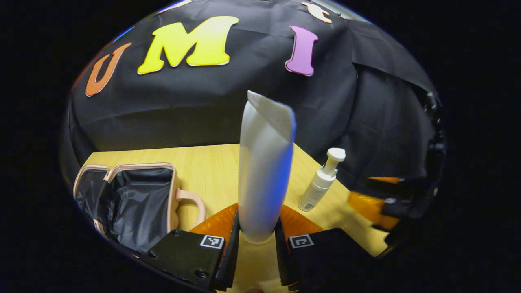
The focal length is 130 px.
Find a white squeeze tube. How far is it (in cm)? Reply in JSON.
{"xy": [264, 162], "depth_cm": 7.2}
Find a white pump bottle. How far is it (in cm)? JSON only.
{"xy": [319, 187], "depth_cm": 21.4}
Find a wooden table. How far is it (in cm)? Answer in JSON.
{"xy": [211, 167], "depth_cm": 37.8}
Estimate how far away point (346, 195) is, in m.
0.30
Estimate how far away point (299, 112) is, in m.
0.52
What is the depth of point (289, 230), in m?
0.08
